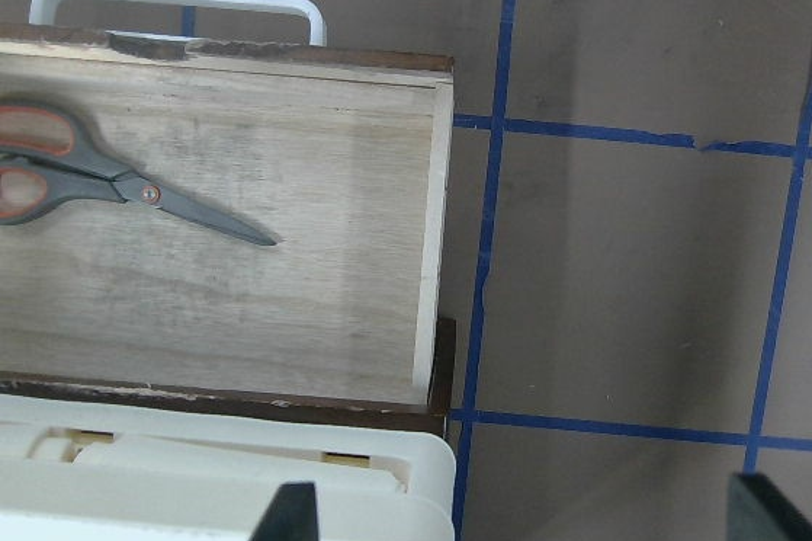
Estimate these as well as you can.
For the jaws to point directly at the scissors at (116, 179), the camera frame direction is up.
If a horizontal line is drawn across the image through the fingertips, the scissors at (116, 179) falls above it.
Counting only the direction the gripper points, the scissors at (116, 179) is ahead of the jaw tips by 253 mm.
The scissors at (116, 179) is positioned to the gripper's left.
